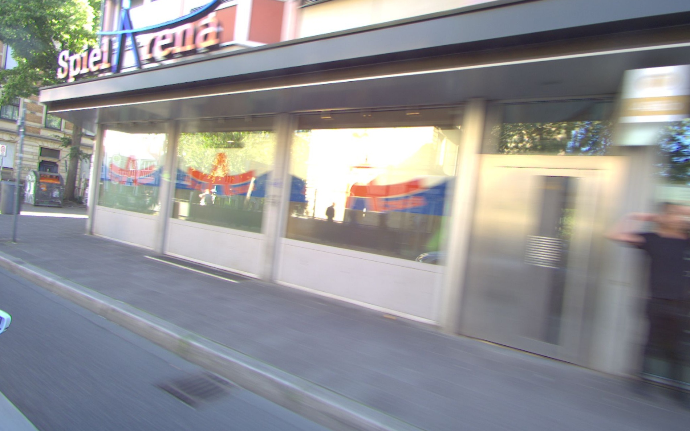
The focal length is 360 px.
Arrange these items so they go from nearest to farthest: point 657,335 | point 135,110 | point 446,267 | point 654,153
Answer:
point 657,335 → point 654,153 → point 446,267 → point 135,110

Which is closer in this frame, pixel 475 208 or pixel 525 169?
pixel 525 169

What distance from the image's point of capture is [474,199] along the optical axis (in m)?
4.65

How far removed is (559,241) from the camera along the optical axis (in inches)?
162

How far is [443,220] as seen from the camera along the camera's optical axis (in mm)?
5089

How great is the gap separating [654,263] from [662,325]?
578 millimetres

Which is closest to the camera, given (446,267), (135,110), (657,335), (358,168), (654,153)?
(657,335)

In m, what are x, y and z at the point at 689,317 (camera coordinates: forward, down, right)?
(3.22, 0.90, 3.13)

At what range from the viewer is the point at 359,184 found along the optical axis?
570cm

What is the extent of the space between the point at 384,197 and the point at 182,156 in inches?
204

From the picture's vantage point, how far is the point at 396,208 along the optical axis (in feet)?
17.4

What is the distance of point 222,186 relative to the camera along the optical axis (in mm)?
7327

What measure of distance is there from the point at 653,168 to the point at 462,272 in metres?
2.25

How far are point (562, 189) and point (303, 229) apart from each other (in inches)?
174

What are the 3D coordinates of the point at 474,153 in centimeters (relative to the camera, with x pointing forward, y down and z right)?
(461, -76, 167)

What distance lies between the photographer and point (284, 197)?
6371 millimetres

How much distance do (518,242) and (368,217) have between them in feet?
7.05

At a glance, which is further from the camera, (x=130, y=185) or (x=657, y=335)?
(x=130, y=185)

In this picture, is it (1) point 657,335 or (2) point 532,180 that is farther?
(2) point 532,180

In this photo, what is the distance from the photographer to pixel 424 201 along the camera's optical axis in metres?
5.10

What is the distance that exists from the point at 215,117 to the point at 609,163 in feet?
21.9

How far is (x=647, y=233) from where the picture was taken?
3.49m

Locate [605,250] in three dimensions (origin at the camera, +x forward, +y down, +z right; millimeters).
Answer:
(3903, 375, 2863)
